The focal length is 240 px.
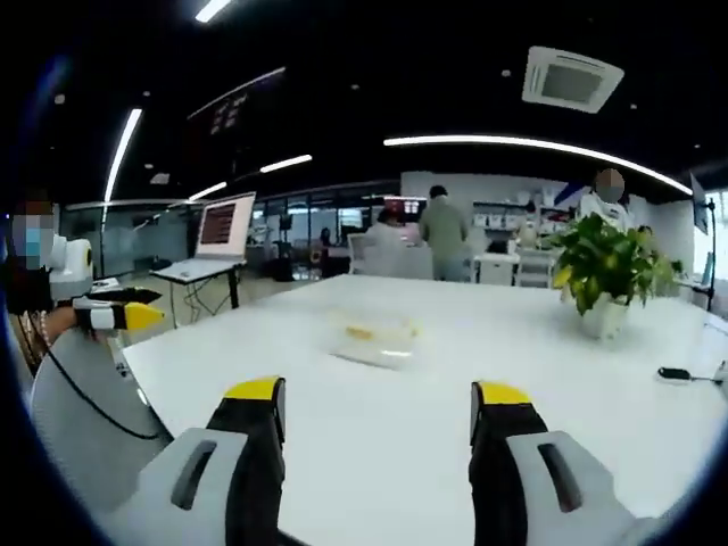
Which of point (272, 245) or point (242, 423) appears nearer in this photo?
point (242, 423)

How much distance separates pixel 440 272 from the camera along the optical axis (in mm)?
2697

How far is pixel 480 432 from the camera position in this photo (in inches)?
2.70

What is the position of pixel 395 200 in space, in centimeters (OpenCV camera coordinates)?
(32.5, -114.6, 347.2)

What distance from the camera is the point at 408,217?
139.31 inches

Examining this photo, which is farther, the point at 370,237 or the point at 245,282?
the point at 245,282

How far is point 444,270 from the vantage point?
8.788ft

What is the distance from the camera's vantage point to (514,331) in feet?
1.767

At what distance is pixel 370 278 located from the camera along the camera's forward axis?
1347 millimetres

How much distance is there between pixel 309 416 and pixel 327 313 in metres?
0.454

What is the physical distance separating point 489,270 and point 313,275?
3.422 metres

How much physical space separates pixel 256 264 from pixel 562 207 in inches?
289.84

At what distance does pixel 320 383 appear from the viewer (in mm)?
358

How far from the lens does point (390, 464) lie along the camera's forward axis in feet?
0.657

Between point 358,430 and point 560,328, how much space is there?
0.607 meters

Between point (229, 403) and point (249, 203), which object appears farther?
point (249, 203)

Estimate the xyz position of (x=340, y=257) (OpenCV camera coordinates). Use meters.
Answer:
(-0.670, -0.402, 4.885)

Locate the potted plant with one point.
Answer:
(601, 271)
